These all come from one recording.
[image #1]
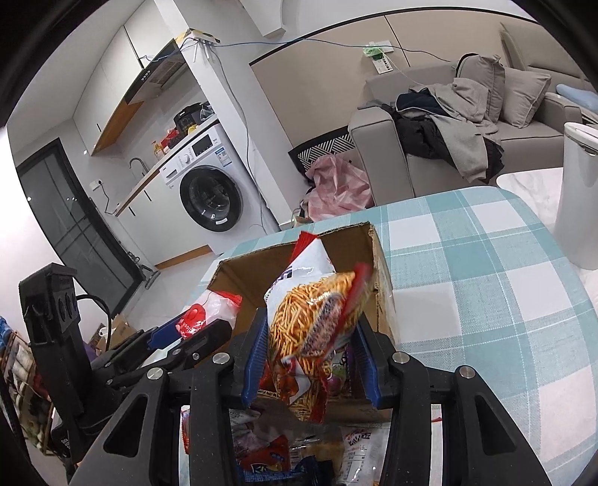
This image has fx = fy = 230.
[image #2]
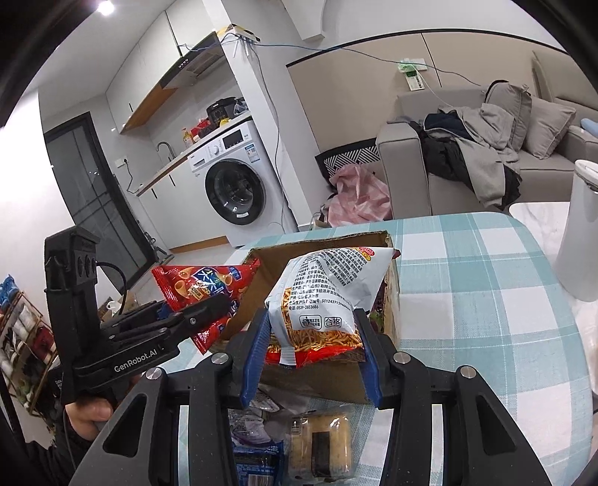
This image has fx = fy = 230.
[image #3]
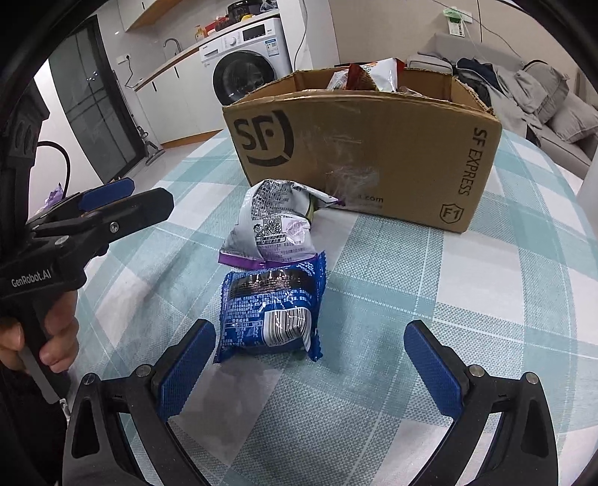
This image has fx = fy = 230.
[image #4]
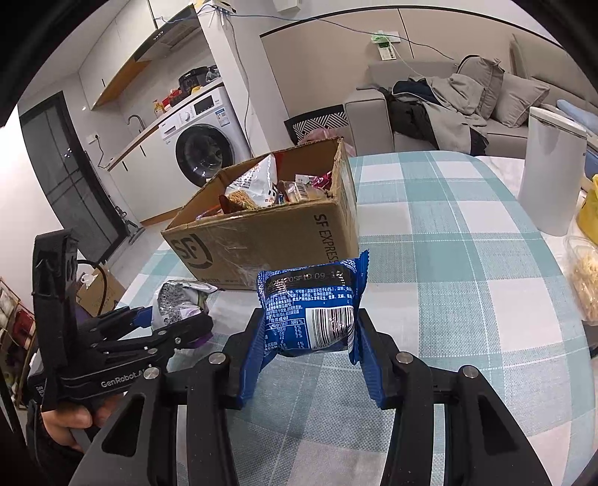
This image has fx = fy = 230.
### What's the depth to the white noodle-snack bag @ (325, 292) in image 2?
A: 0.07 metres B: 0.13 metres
B: 0.13 metres

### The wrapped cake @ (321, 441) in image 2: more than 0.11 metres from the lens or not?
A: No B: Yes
B: Yes

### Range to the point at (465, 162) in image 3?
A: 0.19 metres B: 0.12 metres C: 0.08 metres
B: 0.12 metres

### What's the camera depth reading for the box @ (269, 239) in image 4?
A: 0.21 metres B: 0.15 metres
A: 0.21 metres

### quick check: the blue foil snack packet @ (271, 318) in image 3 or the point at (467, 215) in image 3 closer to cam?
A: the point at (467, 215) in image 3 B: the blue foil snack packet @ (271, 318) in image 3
B: the blue foil snack packet @ (271, 318) in image 3

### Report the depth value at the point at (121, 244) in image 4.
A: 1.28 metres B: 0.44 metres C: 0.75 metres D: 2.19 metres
D: 2.19 metres

